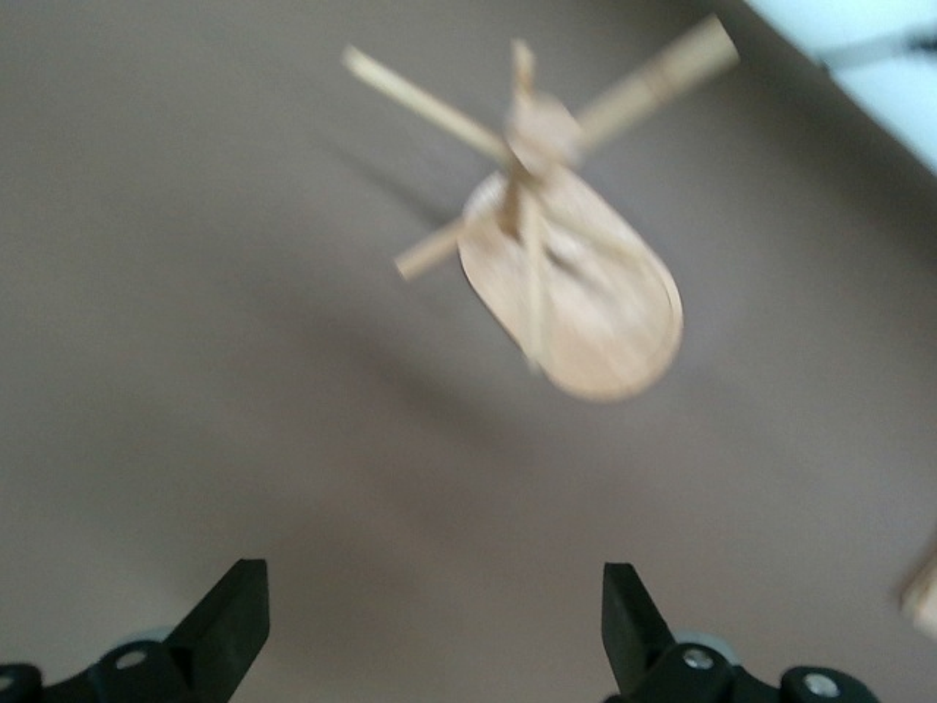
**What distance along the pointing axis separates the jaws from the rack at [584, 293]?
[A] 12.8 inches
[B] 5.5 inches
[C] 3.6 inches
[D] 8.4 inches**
[A]

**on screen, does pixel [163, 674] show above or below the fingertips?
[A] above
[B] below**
[B]

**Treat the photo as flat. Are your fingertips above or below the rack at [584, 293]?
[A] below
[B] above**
[A]

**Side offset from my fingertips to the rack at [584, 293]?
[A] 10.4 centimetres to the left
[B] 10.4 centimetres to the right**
[B]

